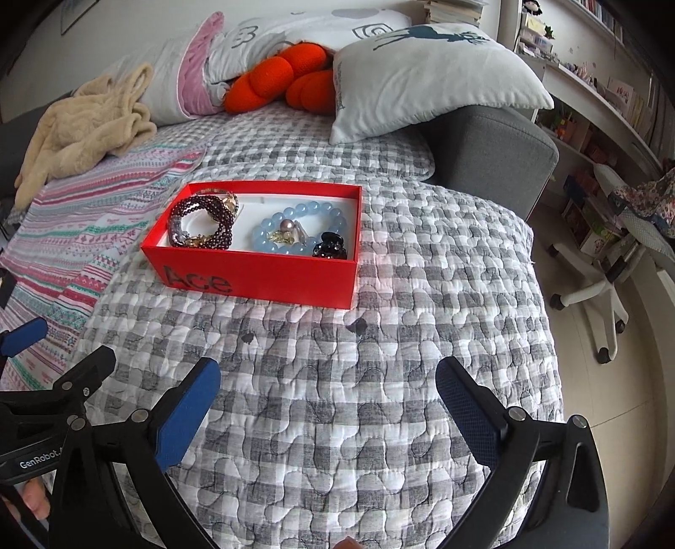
est. distance the surface at <457, 446> to the bed quilt located at <338, 401>:
9.3cm
nearer of the surface at <457, 446> and the surface at <118, 221>:
the surface at <457, 446>
the bed quilt located at <338, 401> depth (from camera):
16.3cm
the surface at <374, 326> depth from viewpoint:
19.9cm
lens-to-surface at <203, 206> distance:
20.6cm
the surface at <508, 99> z distance from camera:
23.5cm
